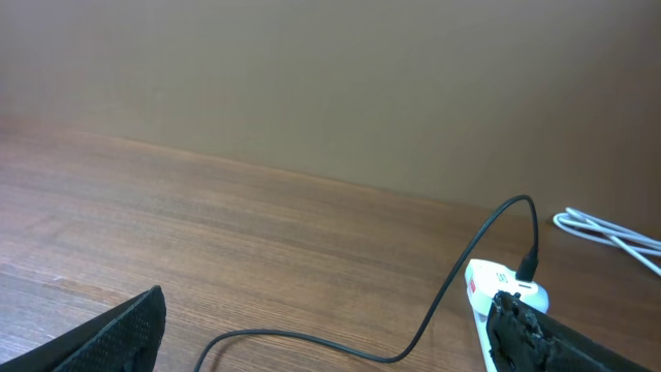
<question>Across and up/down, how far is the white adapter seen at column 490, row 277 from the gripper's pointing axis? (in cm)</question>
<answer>Right: 16.1 cm, down: 15.0 cm</answer>
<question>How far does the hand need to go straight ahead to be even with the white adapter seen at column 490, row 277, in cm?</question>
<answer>Around 19.4 cm</answer>
